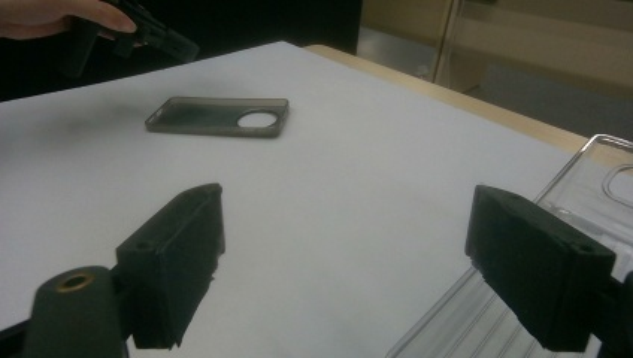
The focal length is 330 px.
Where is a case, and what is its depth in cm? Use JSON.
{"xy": [218, 118], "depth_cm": 40.5}
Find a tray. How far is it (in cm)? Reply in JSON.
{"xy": [597, 224], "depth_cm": 27.0}
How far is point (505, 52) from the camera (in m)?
1.524
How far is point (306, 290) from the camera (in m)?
0.225
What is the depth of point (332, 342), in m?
0.198
